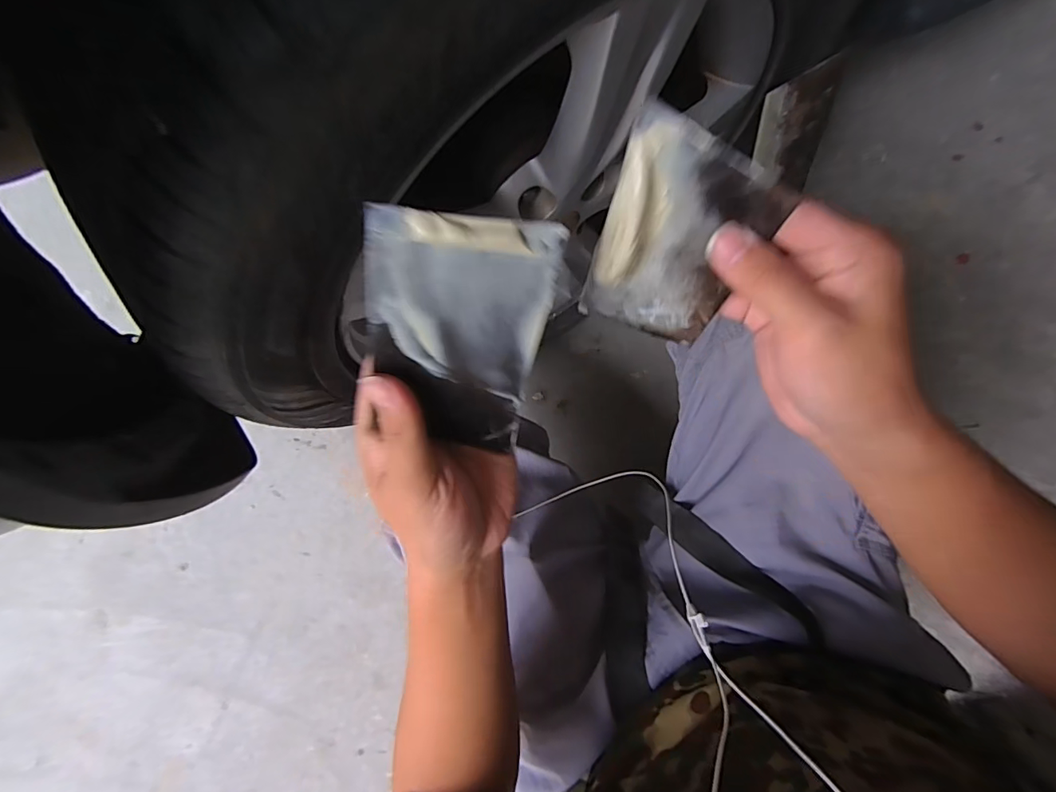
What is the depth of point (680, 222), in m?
0.229
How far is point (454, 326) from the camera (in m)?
0.212
